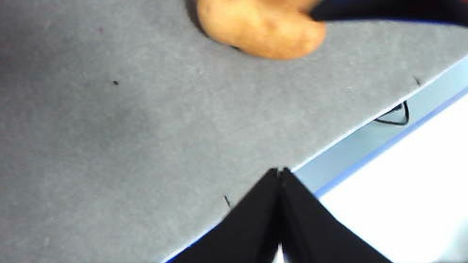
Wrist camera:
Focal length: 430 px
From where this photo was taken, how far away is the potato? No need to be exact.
28 centimetres
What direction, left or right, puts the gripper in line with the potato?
left
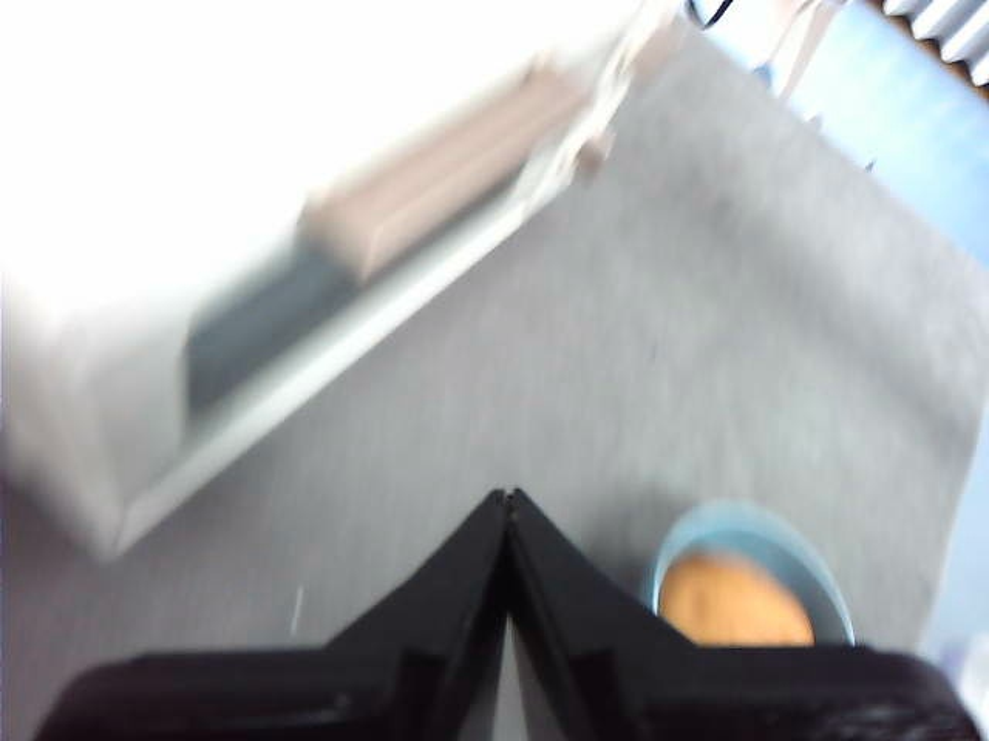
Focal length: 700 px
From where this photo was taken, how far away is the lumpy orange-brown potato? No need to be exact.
36 centimetres
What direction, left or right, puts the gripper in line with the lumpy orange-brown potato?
right
